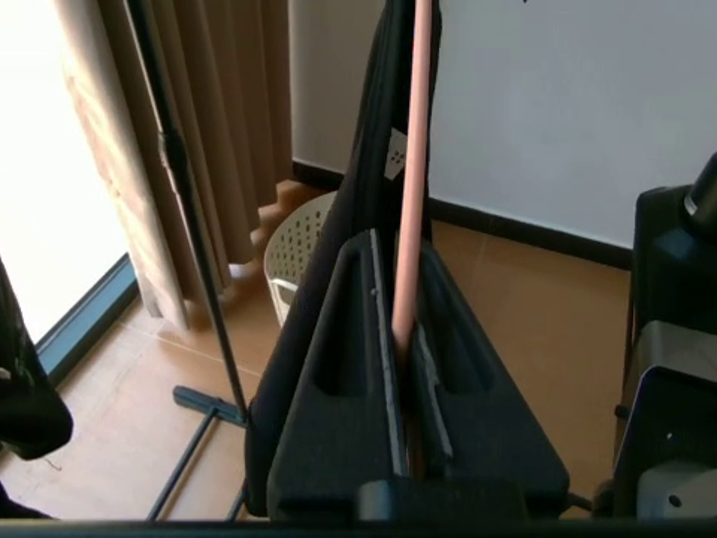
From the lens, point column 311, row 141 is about 1.78 metres away.
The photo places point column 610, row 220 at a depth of 1.56 metres.
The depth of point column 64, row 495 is 1.09 metres.
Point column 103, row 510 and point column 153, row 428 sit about 0.21 metres from each other.
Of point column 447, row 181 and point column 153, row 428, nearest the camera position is point column 153, row 428.
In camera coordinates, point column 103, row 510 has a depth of 1.07 metres.
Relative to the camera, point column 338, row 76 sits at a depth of 1.59 metres.
